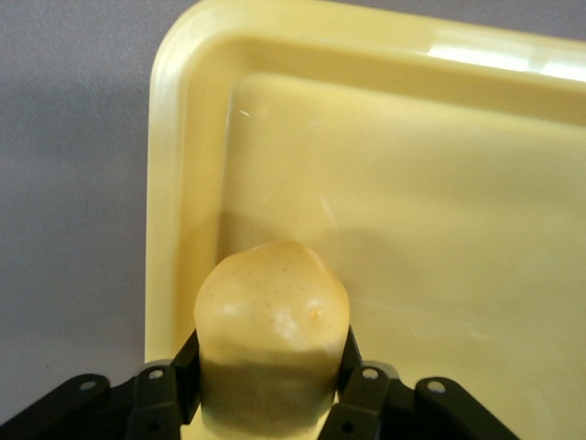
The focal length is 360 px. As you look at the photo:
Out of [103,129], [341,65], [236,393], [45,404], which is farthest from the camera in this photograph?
[103,129]

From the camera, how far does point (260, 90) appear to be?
154 millimetres

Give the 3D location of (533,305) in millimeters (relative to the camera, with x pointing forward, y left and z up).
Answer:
(175, -118, -41)

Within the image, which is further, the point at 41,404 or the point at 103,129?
the point at 103,129

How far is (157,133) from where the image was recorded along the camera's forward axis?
151mm

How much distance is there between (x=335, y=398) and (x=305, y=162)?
0.10 metres

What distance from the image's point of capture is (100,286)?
0.20 meters

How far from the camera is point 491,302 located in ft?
0.58

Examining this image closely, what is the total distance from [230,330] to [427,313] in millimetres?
111

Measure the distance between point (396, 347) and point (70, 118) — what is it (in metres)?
0.20

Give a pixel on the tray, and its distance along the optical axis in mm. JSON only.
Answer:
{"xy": [439, 229], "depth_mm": 167}

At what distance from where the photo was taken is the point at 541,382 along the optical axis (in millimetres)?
188

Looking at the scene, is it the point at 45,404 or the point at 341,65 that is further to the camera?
the point at 341,65

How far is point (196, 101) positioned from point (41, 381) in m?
0.21

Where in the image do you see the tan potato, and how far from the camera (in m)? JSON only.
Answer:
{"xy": [272, 316], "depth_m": 0.115}

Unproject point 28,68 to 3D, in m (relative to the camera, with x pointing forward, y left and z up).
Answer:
(0.162, 0.123, 0.072)

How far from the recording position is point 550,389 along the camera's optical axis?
0.618 ft

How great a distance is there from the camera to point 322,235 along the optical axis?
17.5 centimetres

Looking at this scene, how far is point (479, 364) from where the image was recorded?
0.19 m
